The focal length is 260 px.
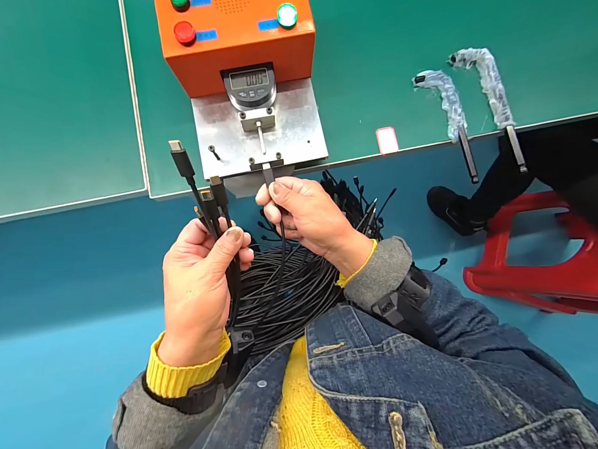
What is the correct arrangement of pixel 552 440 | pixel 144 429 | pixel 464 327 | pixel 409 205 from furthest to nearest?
1. pixel 409 205
2. pixel 464 327
3. pixel 144 429
4. pixel 552 440

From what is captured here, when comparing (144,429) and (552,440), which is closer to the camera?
(552,440)

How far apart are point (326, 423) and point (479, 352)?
0.158 metres

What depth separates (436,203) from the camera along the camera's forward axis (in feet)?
3.585

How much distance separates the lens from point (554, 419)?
0.136 meters

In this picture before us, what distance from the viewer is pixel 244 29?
0.839 feet

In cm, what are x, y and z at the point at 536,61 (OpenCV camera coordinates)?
(74.6, -51.0, 81.0)

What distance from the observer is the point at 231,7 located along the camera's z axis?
0.259 meters

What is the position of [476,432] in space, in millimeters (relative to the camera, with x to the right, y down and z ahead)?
(104, 121, 151)

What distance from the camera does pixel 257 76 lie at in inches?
11.36

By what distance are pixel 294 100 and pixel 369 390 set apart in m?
0.307

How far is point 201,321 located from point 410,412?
0.161 m

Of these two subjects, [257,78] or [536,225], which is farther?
[536,225]

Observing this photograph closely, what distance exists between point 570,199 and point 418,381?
0.884 m

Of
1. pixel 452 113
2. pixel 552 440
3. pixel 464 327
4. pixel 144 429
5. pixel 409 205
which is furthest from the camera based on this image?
pixel 409 205

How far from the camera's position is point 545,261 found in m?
1.210

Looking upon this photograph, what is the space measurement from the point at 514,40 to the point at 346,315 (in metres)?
1.075

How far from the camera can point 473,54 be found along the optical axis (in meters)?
0.347

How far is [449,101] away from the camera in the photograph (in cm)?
34.1

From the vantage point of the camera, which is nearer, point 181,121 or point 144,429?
point 144,429

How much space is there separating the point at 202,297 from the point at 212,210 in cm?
7.4

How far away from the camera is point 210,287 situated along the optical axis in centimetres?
21.4

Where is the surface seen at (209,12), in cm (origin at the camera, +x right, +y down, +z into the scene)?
(-8.9, -21.1, 25.7)
